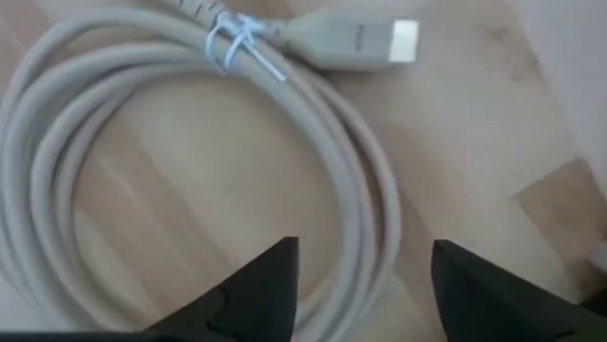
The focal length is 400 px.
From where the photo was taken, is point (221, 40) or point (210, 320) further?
point (221, 40)

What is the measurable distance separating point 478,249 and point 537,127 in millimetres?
52

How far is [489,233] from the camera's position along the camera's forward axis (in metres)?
0.150

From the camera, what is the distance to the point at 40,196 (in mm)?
171

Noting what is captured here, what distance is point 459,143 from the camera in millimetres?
143

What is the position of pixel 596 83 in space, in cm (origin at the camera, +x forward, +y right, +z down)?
(13.2, 10.3, -3.1)

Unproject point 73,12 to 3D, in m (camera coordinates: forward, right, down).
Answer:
(0.155, -0.086, -0.059)

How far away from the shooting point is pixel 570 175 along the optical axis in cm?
14.0

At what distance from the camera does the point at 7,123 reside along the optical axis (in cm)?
16.1

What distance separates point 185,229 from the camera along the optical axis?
16.9cm

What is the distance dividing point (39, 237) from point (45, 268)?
0.014 meters

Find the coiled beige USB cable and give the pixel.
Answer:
(193, 174)

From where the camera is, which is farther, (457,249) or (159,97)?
(159,97)

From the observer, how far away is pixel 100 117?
16.3cm

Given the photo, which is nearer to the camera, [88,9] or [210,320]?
[210,320]

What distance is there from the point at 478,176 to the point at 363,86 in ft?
0.182

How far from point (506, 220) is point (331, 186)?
6.9 cm

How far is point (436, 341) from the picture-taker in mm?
164
